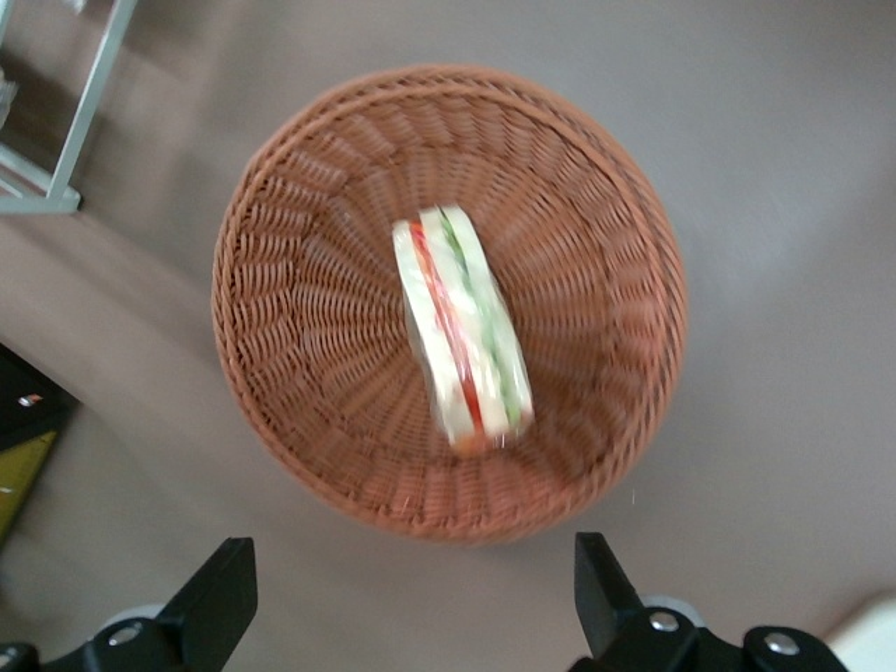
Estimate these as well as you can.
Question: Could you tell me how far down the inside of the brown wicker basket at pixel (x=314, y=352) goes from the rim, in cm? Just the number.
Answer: 4.3

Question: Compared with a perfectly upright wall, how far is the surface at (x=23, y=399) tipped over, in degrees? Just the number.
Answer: 2

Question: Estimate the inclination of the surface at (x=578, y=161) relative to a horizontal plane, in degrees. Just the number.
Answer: 65

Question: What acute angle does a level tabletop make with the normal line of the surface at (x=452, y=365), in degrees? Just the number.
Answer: 52

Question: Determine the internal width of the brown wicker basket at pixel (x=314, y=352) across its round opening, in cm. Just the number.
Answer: 27.6

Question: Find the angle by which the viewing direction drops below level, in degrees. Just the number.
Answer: 75

